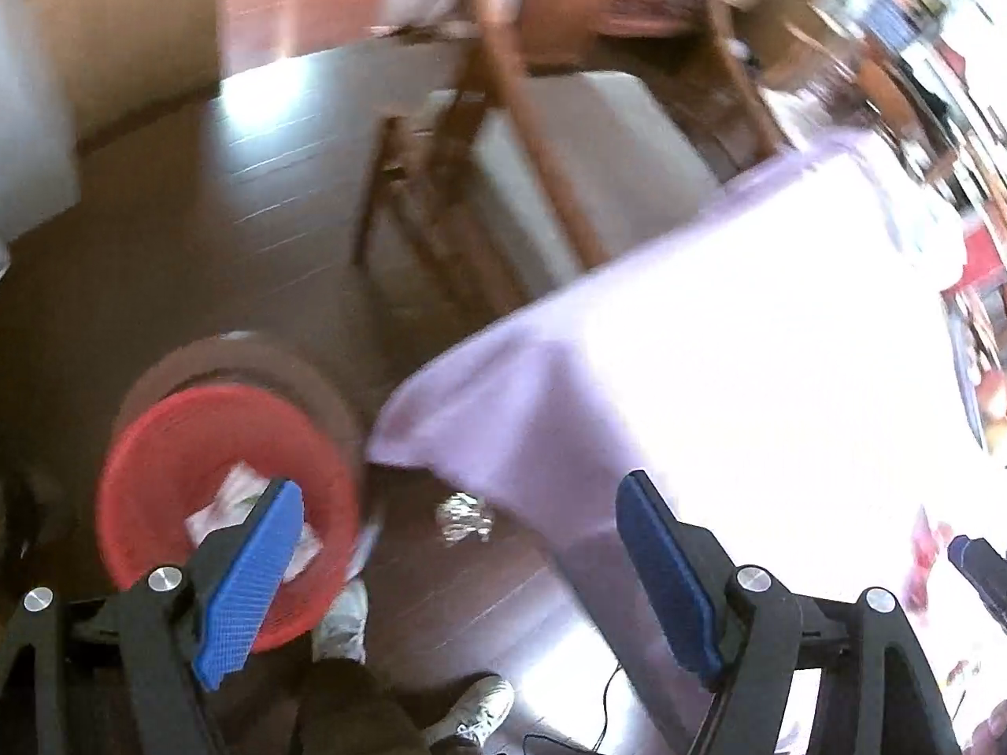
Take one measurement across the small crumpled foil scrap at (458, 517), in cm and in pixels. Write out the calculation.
True size: about 11.4 cm
Edge pixels: (435, 520), (492, 515)
Size in the image = sqrt((492 - 435)^2 + (520 - 515)^2) = 57 px
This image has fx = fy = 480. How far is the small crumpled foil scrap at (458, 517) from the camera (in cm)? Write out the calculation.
Distance = focal length * true size / size in the image = 480 * 11.4 / 57 = 96.0 cm
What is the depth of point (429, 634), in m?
0.82
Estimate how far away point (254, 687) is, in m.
0.69
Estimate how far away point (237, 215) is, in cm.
101.9
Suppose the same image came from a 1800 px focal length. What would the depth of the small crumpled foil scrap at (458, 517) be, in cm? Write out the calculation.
Distance = focal length * true size / size in the image = 1800 * 11.4 / 57 = 360.0 cm
